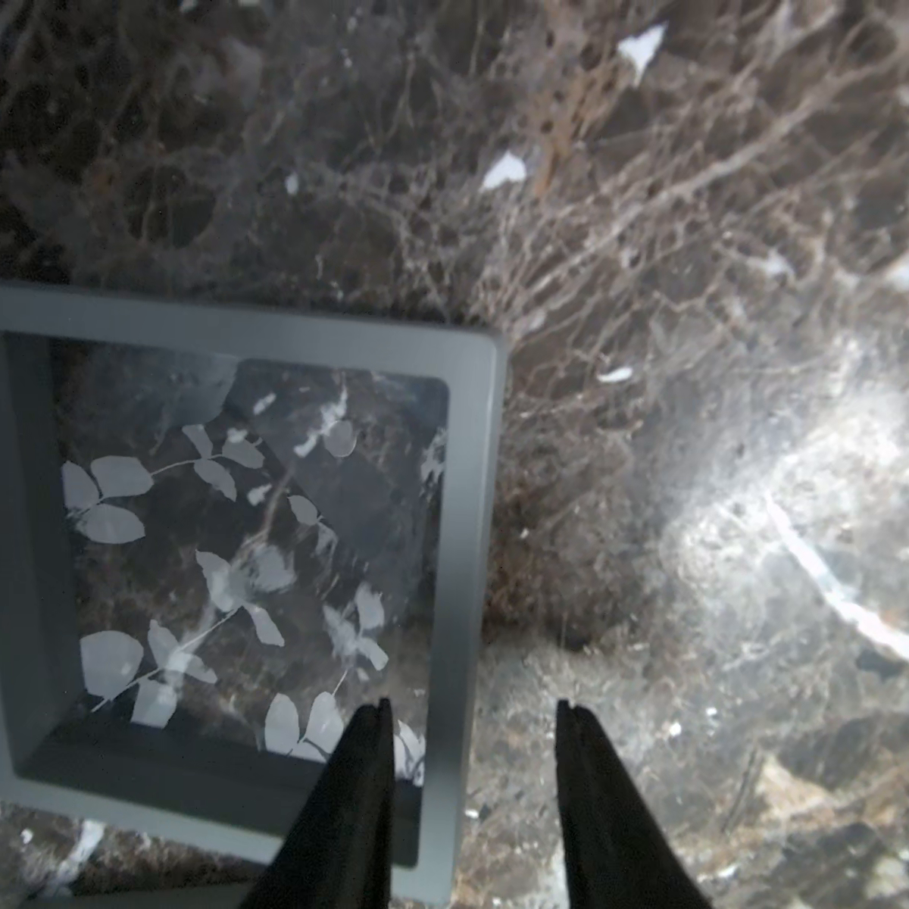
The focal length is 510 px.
Prompt: Relative to the gripper, is the grey brooch box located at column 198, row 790 on the left? Answer in JSON.
Response: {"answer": true}

Prompt: Along the approach direction, how far is the grey brooch box past the fingertips? (in centimeters) Answer in JSON.
Response: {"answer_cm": 0.9}

Prompt: In the camera's picture, would you move the gripper up or down to point at the grey brooch box? Answer in JSON.
Response: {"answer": "down"}

